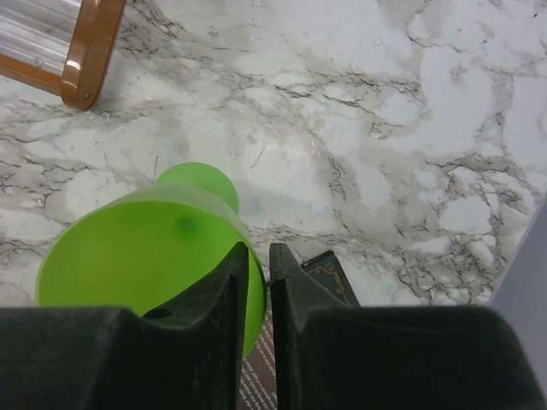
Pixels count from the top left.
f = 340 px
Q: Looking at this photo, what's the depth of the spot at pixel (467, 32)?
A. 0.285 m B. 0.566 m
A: A
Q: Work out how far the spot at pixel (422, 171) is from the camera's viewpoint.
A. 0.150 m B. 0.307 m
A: B
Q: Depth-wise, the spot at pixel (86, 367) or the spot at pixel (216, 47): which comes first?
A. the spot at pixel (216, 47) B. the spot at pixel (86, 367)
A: B
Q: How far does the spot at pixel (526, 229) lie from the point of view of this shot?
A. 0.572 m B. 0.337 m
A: B
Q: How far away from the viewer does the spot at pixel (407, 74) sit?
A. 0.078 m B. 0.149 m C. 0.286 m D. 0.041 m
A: C
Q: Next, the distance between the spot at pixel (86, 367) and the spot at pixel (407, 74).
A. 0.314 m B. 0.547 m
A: A
